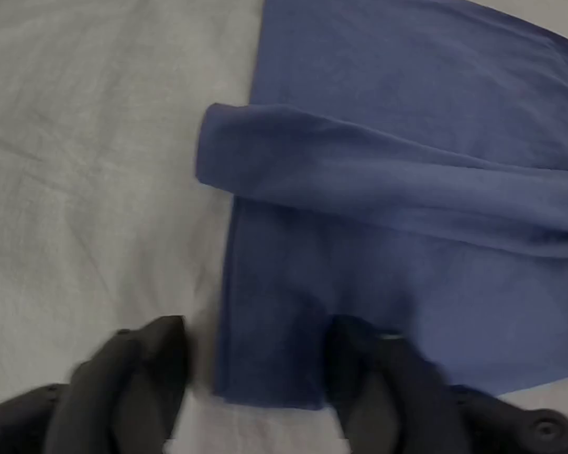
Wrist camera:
1. Need depth of the spot at (514, 265) from the camera.
1) 22 inches 2) 4 inches 3) 12 inches 4) 7 inches
4)
2. Find the depth of the spot at (381, 302).
1) 6 inches 2) 2 inches 3) 3 inches 4) 4 inches
1)
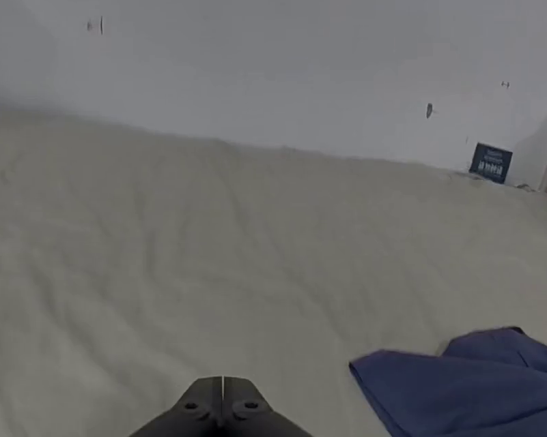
3. Need depth of the spot at (66, 246) from the camera.
1) 11 inches 2) 8 inches 3) 16 inches
3)
4. Find the depth of the spot at (259, 235).
1) 65 inches 2) 37 inches 3) 21 inches 4) 12 inches
3)
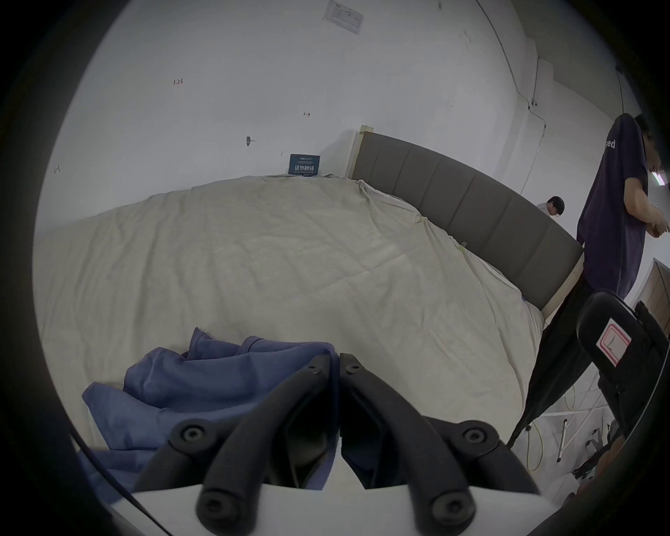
5. Need depth of the spot at (215, 156) from the camera.
1) 17 inches 2) 10 inches 3) 6 inches 4) 28 inches
4)
6. Find the depth of the spot at (411, 187).
1) 4 inches 2) 28 inches 3) 15 inches 4) 8 inches
2)
